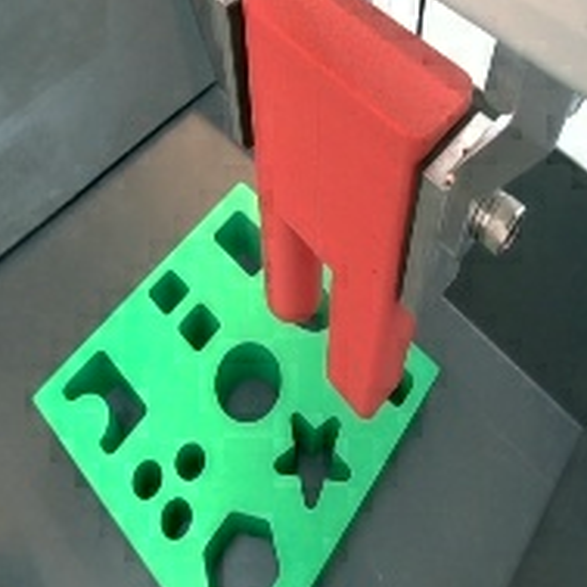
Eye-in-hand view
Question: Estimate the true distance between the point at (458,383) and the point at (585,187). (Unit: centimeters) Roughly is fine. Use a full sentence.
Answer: In the real scene, the point at (458,383) and the point at (585,187) are separated by 17 cm, point to point.

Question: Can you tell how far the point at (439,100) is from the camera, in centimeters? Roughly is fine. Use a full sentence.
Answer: The distance from the camera to the point at (439,100) is 10 cm.

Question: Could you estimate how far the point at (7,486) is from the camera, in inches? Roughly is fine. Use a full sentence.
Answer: Looking through the camera, the point at (7,486) is about 16 in away.

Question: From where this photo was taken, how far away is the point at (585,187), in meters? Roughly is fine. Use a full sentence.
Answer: From the lens, the point at (585,187) is about 0.35 m away.

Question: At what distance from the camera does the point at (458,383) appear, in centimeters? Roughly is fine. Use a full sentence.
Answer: From the lens, the point at (458,383) is about 44 cm away.

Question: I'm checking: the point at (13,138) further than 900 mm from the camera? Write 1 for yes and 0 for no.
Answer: 0

